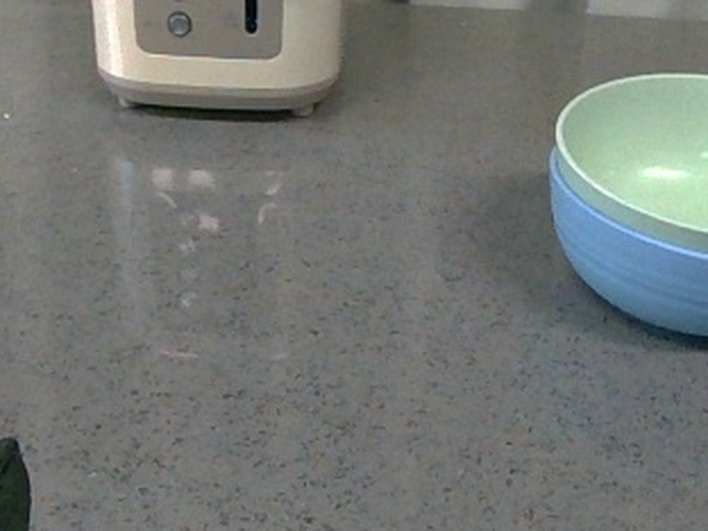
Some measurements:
Prompt: How far from the camera would you say the spot at pixel (241,94) is in meters?
Response: 0.536

Prompt: Depth comparison between the spot at pixel (416,41) and the spot at pixel (561,425): which is farther?
Response: spot at pixel (416,41)

Prompt: What is the distance between the camera and the spot at pixel (218,346) in meters?
Response: 0.363

Prompt: Estimate the true distance between the spot at pixel (638,139) and the spot at pixel (561,425). Give it in meters.
Response: 0.170

Prompt: How far away does the spot at pixel (159,162) sit from the point where this was shot in meters?
Response: 0.503

Prompt: I need the actual distance from the spot at pixel (159,162) to the spot at pixel (475,280), not the on-screen one. Give it in meters.
Response: 0.196

Prompt: please estimate depth for the spot at pixel (475,280)
Give it in meters.
Response: 0.415

